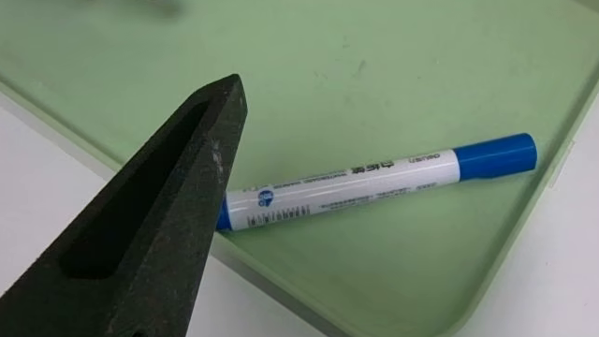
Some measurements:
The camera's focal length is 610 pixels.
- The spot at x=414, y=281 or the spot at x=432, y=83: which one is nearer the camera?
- The spot at x=414, y=281.
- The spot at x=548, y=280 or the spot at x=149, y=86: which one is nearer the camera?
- The spot at x=548, y=280.
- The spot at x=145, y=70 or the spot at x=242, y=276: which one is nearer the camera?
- The spot at x=242, y=276.
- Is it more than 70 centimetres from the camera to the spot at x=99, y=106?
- No.
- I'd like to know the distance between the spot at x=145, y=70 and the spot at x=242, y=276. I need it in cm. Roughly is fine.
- 12 centimetres.
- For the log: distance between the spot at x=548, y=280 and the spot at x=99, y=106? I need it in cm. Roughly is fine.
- 22 centimetres.
